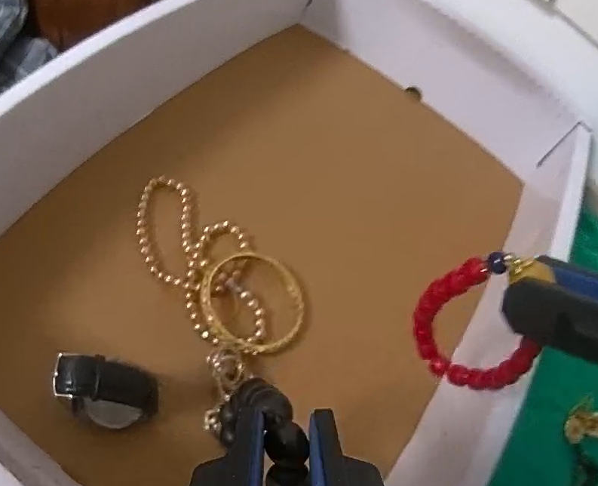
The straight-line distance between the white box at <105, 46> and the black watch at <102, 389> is 0.199m.
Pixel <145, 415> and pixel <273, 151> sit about 0.221m from each other.
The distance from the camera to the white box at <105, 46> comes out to 0.250m.
